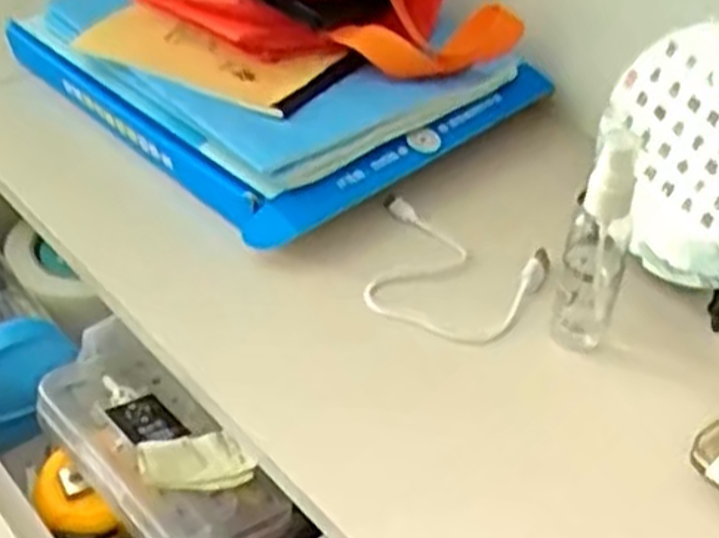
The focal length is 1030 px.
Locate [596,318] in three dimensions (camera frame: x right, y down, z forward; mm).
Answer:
(130, 27, 569)

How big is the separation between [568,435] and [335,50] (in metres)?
0.321

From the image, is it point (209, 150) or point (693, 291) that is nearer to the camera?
point (693, 291)

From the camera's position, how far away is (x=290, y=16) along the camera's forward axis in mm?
742

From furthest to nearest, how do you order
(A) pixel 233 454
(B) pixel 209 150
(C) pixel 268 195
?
(B) pixel 209 150
(C) pixel 268 195
(A) pixel 233 454

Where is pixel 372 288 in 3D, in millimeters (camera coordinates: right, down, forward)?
(7, 12, 616)

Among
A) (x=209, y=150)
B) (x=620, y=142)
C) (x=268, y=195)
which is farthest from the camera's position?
(x=209, y=150)

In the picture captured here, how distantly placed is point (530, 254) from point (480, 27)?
0.182m

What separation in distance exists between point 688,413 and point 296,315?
0.236m

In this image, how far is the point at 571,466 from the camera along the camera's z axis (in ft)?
1.951

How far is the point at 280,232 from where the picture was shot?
63.4 centimetres

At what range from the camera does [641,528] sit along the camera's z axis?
584 mm

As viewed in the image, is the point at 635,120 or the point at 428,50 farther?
the point at 428,50

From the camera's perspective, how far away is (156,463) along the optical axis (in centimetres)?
56.0

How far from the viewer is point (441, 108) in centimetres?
70.8

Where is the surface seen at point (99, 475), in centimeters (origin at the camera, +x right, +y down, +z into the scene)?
(-14.3, 11.3, 55.6)

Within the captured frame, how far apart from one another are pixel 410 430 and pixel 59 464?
214 mm

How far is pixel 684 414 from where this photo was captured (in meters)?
0.582

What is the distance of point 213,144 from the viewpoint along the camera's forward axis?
70.6 centimetres

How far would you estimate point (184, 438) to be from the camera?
0.589m

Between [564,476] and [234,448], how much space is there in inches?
7.51

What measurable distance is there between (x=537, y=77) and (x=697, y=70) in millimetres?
179

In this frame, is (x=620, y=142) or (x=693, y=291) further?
(x=693, y=291)
